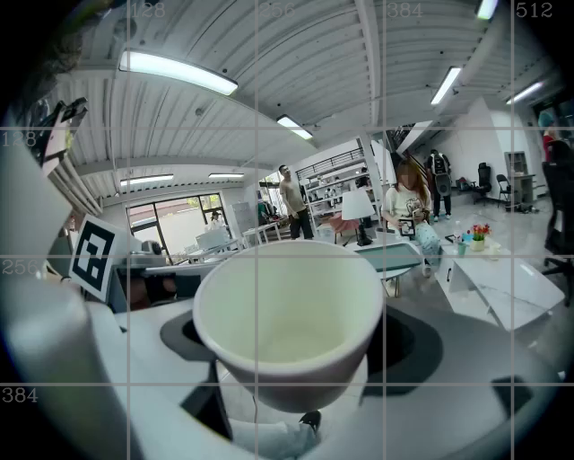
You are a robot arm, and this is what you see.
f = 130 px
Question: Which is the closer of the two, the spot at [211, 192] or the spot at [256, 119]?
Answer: the spot at [256, 119]

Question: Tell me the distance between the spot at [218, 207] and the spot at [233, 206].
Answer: 76 centimetres

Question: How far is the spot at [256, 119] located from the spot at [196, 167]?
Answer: 224 centimetres

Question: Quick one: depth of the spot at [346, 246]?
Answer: 87 centimetres

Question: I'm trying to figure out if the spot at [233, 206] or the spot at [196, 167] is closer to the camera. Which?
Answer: the spot at [196, 167]

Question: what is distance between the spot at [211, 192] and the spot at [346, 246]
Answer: 544 centimetres

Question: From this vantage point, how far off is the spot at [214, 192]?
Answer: 484 centimetres

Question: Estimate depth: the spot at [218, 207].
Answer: 504 centimetres

